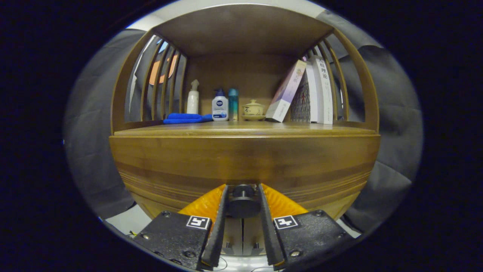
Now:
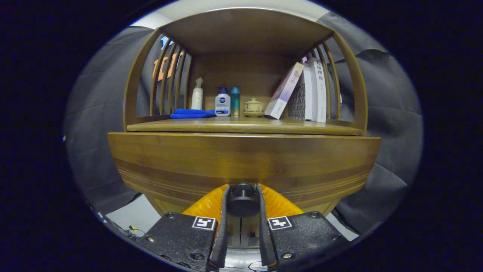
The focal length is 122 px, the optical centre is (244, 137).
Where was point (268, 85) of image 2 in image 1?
[268, 86]
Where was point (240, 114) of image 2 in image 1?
[240, 118]
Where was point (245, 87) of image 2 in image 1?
[243, 89]
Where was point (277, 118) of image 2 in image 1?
[280, 120]
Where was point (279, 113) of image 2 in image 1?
[282, 115]
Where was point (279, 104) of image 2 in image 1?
[282, 105]
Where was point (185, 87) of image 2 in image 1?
[180, 90]
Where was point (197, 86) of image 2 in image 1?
[193, 89]
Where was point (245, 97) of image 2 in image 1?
[244, 99]
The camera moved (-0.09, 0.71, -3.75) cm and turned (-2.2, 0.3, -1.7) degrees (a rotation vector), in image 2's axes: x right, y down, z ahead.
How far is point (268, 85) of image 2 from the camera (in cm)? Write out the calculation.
In image 1: (268, 86)
Lens distortion: too large to triangulate
Depth ≈ 47.6 cm
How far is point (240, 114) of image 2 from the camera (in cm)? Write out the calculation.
In image 1: (240, 118)
Lens distortion: small
Corrected for the turn = (240, 118) rotated by (2.2, -0.3, 1.7) degrees = (240, 113)
Shift in y = 113 − 114 = -1 px, too small to triangulate
Depth ≈ 49.7 cm
